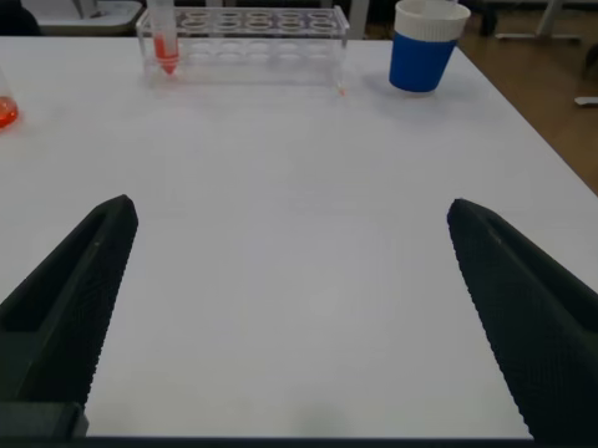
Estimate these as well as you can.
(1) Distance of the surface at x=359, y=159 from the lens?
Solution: The z-distance from the camera to the surface at x=359, y=159 is 0.401 metres.
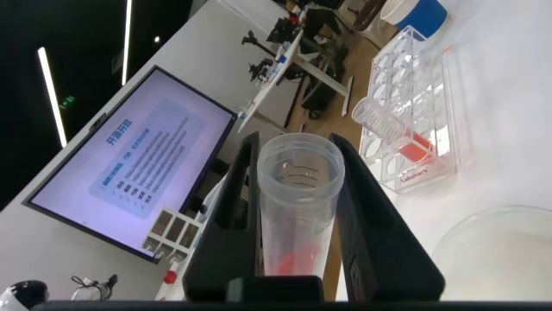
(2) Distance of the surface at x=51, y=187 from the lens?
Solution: The z-distance from the camera to the surface at x=51, y=187 is 2.356 metres.
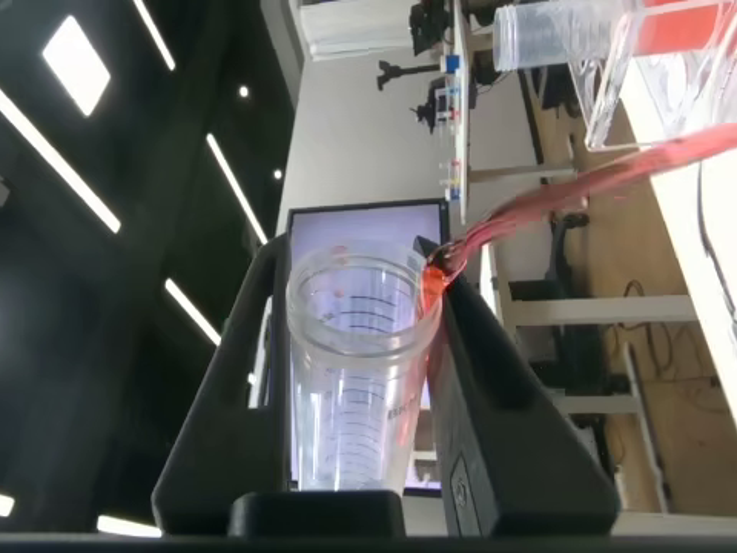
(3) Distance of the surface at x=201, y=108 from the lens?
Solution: The z-distance from the camera to the surface at x=201, y=108 is 4.874 metres.
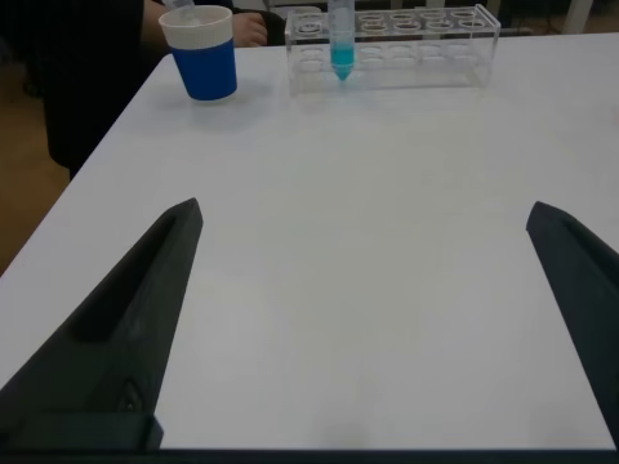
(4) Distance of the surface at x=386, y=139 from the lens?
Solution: The z-distance from the camera to the surface at x=386, y=139 is 0.417 metres.
